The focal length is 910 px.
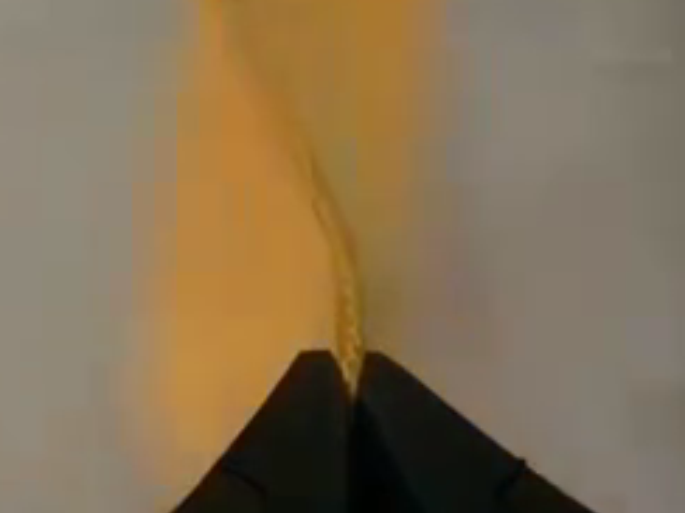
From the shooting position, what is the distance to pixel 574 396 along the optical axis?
1.545 ft

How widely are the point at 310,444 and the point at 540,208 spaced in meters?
0.45

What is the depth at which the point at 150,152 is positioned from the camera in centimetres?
52.8

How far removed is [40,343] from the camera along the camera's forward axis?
1.592 ft

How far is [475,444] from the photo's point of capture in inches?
3.18

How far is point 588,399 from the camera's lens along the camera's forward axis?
470 millimetres

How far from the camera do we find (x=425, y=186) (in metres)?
0.52

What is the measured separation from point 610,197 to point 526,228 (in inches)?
1.99

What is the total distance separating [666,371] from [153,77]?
0.34 meters

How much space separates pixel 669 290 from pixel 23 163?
1.212 feet

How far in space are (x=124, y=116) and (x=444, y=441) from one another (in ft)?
1.60

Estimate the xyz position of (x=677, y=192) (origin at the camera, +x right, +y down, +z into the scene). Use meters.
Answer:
(0.183, -0.036, 0.513)

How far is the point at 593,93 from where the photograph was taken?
1.762 feet

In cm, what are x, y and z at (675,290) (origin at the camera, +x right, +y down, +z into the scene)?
(17.3, 1.7, 49.1)

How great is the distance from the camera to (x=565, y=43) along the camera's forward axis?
550 millimetres

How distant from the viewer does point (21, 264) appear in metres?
0.50

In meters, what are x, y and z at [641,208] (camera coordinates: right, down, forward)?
(0.162, -0.026, 0.509)

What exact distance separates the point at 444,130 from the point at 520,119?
0.04m
